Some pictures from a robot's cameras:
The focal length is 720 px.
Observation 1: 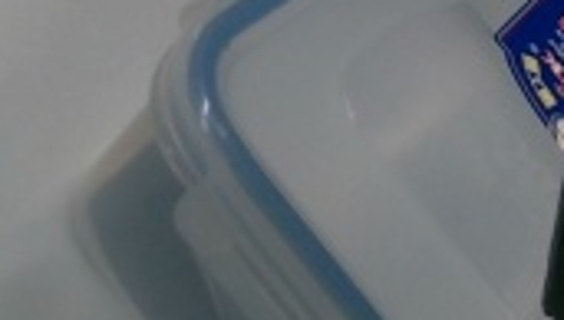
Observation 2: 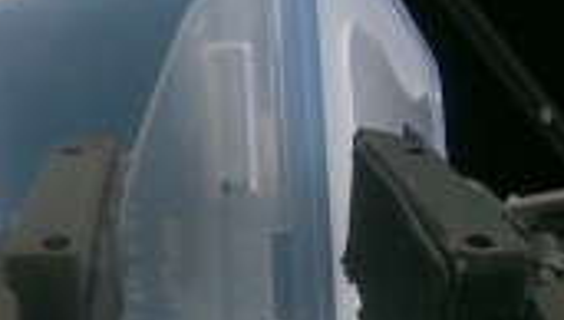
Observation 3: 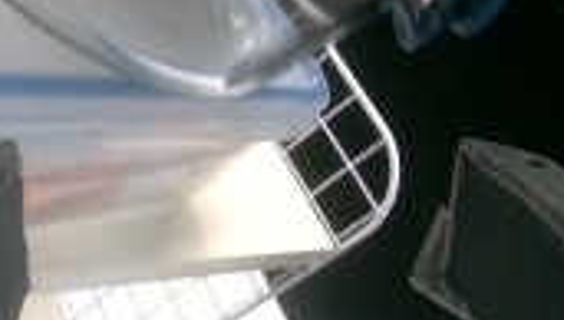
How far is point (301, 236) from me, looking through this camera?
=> 0.325 m
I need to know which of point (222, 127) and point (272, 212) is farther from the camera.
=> point (272, 212)
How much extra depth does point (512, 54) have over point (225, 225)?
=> 0.958 m
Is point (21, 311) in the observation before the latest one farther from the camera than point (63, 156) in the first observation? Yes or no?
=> no
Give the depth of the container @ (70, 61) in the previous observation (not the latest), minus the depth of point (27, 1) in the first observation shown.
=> -0.032 m
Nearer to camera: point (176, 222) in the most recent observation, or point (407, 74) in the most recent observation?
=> point (176, 222) in the most recent observation
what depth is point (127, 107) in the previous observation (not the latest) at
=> 0.135 m
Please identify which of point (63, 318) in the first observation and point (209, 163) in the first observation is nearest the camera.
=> point (209, 163) in the first observation
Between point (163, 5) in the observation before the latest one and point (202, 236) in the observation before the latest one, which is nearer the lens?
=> point (202, 236) in the observation before the latest one
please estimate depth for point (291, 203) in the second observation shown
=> 0.105 m
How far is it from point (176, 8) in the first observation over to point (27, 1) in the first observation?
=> 0.044 m
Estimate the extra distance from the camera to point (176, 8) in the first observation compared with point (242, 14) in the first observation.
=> 0.079 m
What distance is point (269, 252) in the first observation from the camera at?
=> 0.112 m
